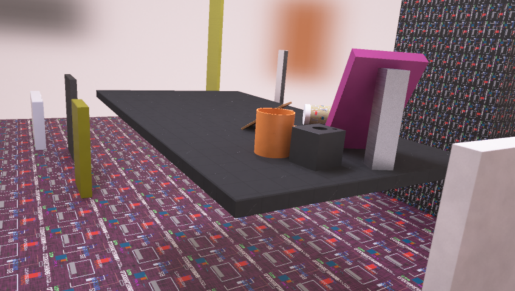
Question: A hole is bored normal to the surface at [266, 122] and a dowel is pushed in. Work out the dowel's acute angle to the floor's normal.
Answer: around 89 deg

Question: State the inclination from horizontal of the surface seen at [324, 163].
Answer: around 90 deg

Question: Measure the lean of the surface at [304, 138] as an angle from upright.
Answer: around 0 deg

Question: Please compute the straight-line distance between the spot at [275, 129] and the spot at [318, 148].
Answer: around 104mm

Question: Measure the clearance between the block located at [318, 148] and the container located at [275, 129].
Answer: around 22mm

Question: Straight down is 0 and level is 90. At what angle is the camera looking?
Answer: around 75 deg

